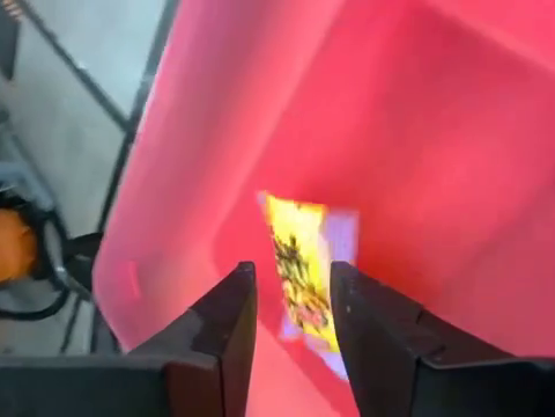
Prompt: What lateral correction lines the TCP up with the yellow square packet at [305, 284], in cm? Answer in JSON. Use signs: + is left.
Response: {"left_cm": -0.8}

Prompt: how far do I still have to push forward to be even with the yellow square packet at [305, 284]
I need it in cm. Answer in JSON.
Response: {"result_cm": 3.6}

